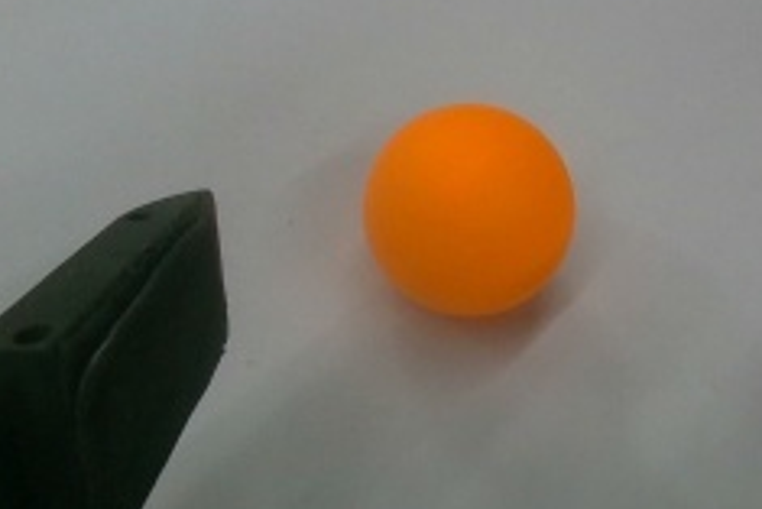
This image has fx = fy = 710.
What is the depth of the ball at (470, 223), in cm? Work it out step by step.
Real size ≈ 3.9 cm
Endpoints: (470, 105), (470, 319)
Size in pixels = 319 - 105 = 214 px
Distance = focal length · real size / size in pixels = 710 · 3.9 / 214 = 12.9 cm
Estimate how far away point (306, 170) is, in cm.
15.8
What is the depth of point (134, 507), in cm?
7.2
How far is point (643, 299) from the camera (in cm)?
15.1
